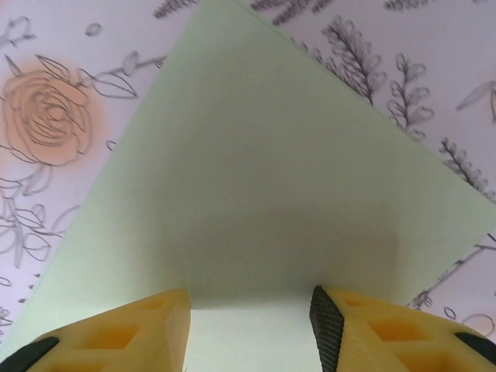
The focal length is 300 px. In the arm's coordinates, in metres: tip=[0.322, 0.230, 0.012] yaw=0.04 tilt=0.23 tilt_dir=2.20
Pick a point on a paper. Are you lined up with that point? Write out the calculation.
Paper: at (295, 189)
Spot straight below the gripper: (254, 299)
Error right in the image: about 0.011 m
Error up in the image: about 0.036 m
Image right, in the arm's axes = (cos(yaw), sin(yaw)) = (cos(0.04), sin(0.04)) = (0.999, 0.040)
Image up, in the arm's axes = (-sin(yaw), cos(yaw)) = (-0.040, 0.999)
Move = error right * image right + error up * image up = 0.011 * (0.999, 0.040) + 0.036 * (-0.040, 0.999) = (0.010, 0.036) m
New position = tip + move = (0.322, 0.230) + (0.010, 0.036) = (0.332, 0.266) m
Length of the move = sqrt(0.010^2 + 0.036^2) = 0.037 m
Lined up (within 0.02 m)? 0.037 >= 0.02, so no
